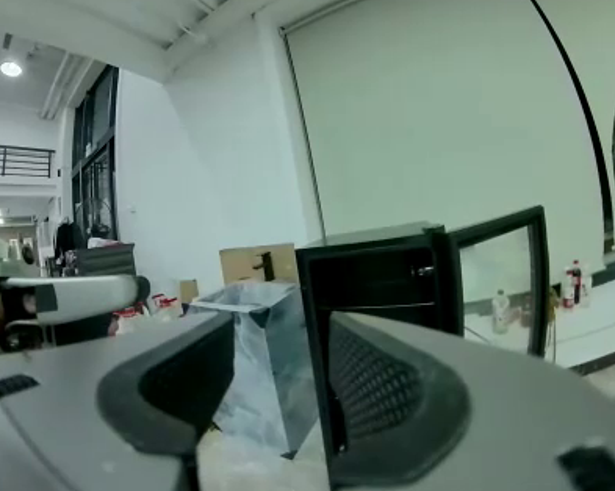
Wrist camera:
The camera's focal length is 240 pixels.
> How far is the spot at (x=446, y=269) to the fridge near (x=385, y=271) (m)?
0.16m
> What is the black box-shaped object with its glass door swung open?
It looks like a small fridge or cabinet.
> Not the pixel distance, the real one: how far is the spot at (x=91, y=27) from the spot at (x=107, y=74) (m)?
3.25m
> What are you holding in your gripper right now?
Nothing, it's empty.
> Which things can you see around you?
I can see an open black cabinet or mini fridge, a grey marbled bin, a cardboard box, some bottles, a chair, white walls and dark-framed windows.
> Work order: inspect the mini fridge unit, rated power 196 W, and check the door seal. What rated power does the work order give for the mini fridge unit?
The work order gives a rated power of 196 W.
